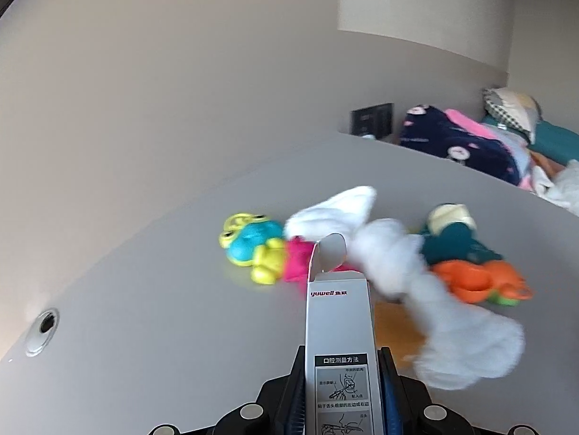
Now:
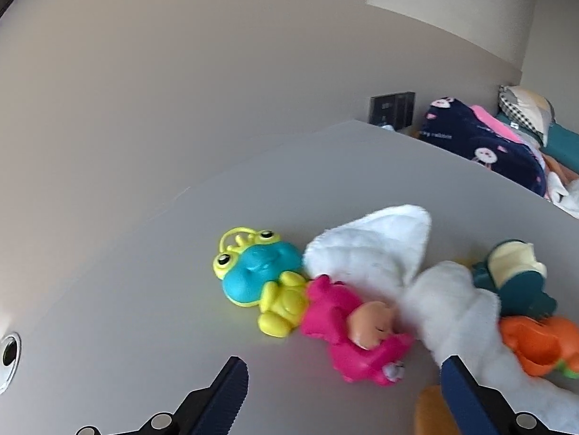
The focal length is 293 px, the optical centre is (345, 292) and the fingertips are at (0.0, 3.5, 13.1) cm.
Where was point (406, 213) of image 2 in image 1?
[359, 192]
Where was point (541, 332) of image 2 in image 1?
[474, 269]
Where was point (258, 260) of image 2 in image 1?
[252, 230]
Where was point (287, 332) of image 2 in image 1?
[273, 280]
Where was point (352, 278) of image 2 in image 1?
[318, 238]
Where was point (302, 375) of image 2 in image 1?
[284, 309]
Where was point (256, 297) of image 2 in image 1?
[250, 256]
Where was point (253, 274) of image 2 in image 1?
[249, 240]
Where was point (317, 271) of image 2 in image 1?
[293, 235]
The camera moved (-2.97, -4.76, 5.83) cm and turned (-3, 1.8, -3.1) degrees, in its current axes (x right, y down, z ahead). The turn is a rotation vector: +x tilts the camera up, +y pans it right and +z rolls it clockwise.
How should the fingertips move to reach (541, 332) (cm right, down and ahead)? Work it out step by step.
Match in image 1: (474, 269)
Lens distortion: too large to triangulate
Depth by eye ≈ 15.1 cm
Right of the camera ≈ 12.1 cm
Down from the camera ≈ 2.5 cm
Offset = (right, down, depth) − fingertips = (12.1, 2.5, 15.1) − (0.0, 3.5, 13.1) = (12.1, -1.0, 2.0) cm
Between the fingers? no
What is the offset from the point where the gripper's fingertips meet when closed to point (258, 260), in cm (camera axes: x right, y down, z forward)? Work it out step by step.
Match in image 1: (252, 230)
Lens distortion: small
With the camera's turn undone = (252, 230) rotated by (3, -1.8, 3.1) degrees = (244, 208)
Shift in y = 208 − 260 = -52 px
Pixels from centre = 208 − 292 = -84 px
Depth = (focal length × move down − pixels from centre × move ahead) ÷ shift = (293 × (-4.76) − (-84) × 5.83) ÷ (-52) = (-1394.68 − (-489.72)) ÷ (-52) = -904.96 ÷ (-52) = 17.4 cm
Right of the camera ≈ -5.3 cm
Down from the camera ≈ -2.0 cm
Offset = (right, down, depth) − fingertips = (-5.3, -2.0, 17.4) − (0.0, 3.5, 13.1) = (-5.3, -5.5, 4.3) cm
Between the fingers? no
